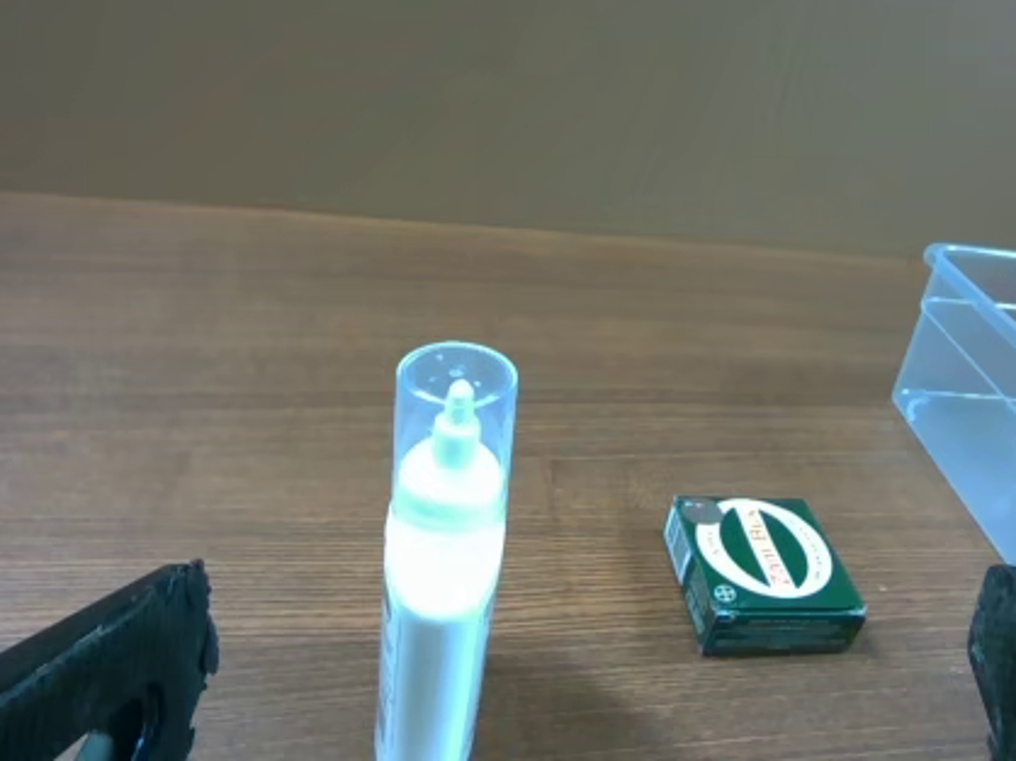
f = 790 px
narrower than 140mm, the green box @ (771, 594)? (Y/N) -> Y
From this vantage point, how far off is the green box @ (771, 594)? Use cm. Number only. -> 30.0
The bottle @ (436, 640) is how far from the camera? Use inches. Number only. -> 7.3
